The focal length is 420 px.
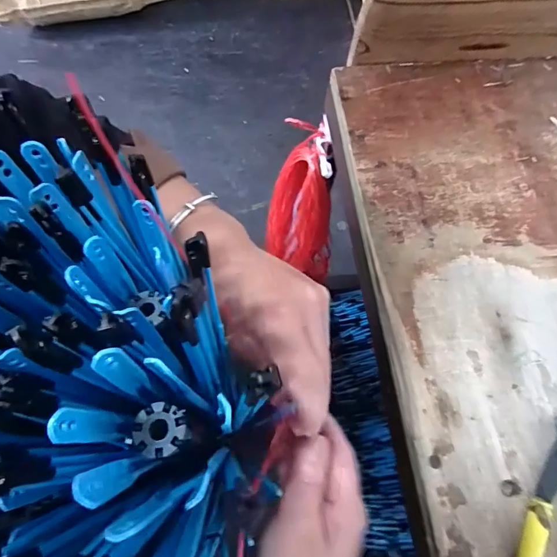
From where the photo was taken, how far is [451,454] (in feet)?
0.973

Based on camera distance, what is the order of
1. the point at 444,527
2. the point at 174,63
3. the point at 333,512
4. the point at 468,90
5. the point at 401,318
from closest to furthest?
the point at 333,512, the point at 444,527, the point at 401,318, the point at 468,90, the point at 174,63

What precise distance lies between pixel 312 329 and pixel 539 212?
27.1 cm

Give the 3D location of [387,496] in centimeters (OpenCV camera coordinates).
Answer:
(19.8, 39.5, 78.8)

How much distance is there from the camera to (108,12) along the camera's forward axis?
1.552 m

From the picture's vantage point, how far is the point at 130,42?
1556 mm

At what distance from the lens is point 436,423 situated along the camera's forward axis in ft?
0.995

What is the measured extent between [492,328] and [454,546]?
15.2 centimetres

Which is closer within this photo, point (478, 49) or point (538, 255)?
point (538, 255)

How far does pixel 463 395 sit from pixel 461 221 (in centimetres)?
14.6

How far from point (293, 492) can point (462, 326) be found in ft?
0.595

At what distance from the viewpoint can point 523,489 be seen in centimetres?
29.3

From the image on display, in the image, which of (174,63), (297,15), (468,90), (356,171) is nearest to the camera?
(356,171)

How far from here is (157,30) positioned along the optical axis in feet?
5.272

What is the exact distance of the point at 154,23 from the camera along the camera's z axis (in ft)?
5.316

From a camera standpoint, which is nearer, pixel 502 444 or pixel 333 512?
pixel 333 512

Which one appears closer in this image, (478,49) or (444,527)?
(444,527)

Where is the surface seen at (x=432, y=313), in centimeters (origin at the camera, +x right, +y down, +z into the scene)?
(11.9, 2.7, 33.1)

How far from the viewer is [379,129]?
394mm

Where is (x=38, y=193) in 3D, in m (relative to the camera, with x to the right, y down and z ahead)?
(-0.106, -0.038, 0.178)

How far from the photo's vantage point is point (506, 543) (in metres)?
0.280

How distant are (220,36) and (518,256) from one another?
163.4 cm

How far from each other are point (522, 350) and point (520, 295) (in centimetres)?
4.5
